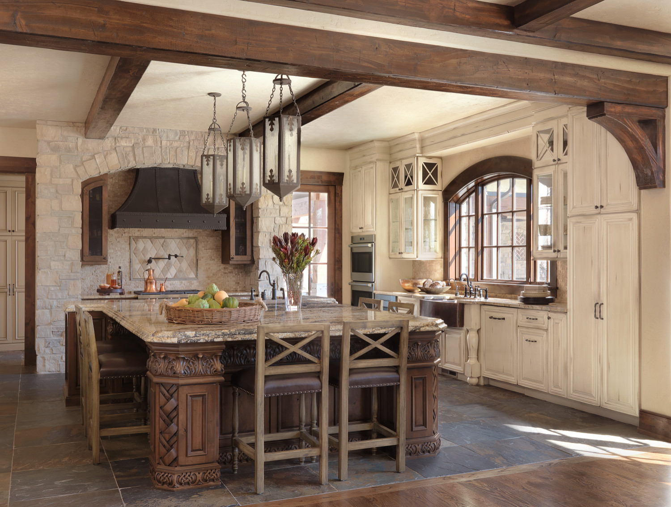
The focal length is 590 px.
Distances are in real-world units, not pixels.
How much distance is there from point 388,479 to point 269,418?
33.8 inches

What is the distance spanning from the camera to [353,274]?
855cm

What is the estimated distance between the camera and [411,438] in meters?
3.76

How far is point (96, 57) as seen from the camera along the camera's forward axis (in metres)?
4.63

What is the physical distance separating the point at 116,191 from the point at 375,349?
5273 mm

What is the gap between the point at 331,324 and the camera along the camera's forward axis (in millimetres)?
3461

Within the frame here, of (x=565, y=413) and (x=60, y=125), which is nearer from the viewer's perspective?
(x=565, y=413)

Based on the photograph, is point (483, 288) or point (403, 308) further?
point (483, 288)

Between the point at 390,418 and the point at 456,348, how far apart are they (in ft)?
8.29

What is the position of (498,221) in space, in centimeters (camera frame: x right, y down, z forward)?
(190, -37, 686)

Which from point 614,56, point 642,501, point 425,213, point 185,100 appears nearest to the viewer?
point 642,501

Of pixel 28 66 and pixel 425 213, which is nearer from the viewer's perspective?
pixel 28 66

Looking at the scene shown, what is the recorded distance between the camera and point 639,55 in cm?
427

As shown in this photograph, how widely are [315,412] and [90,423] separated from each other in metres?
1.56

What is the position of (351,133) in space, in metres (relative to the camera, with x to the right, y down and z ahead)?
(0.20, -1.54, 7.54)

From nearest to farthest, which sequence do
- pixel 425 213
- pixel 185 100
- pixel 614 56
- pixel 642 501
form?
pixel 642 501, pixel 614 56, pixel 185 100, pixel 425 213

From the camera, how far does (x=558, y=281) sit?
577cm

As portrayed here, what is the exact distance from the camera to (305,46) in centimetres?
340

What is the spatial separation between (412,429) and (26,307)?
570cm

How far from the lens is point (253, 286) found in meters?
8.12

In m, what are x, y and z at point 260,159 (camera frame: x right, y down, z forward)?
(-0.54, -0.68, 4.26)

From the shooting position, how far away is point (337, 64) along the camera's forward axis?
346 cm

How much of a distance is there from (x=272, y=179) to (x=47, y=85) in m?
2.95
